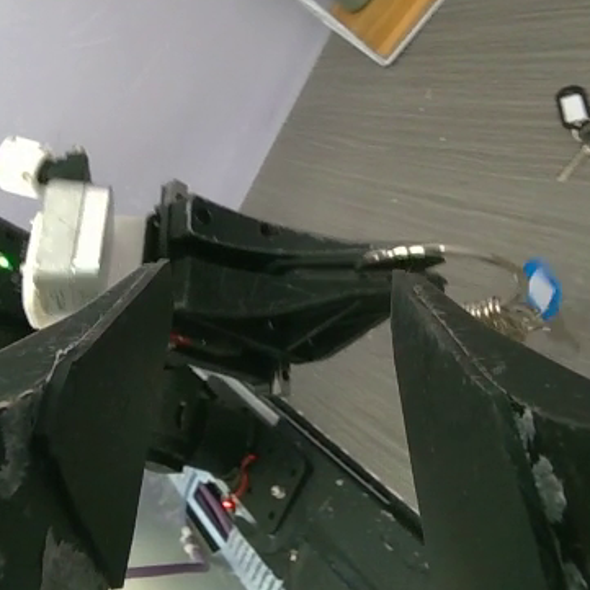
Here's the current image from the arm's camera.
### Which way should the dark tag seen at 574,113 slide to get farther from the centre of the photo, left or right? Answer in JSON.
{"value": "right"}

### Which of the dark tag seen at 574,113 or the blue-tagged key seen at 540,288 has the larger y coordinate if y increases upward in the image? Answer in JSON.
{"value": "the dark tag"}

